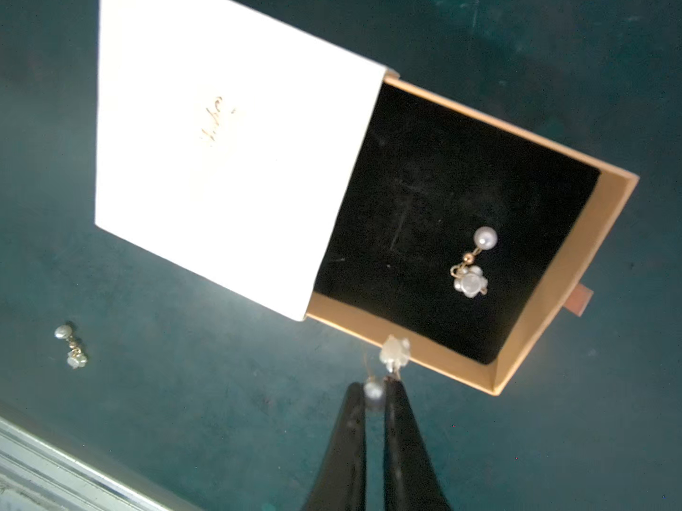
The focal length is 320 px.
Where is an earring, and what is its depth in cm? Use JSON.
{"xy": [471, 283], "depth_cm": 12.3}
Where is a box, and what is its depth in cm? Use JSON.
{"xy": [307, 179], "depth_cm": 11.2}
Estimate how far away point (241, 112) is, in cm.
11.0
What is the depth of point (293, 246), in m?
0.120
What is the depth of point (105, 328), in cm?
20.4
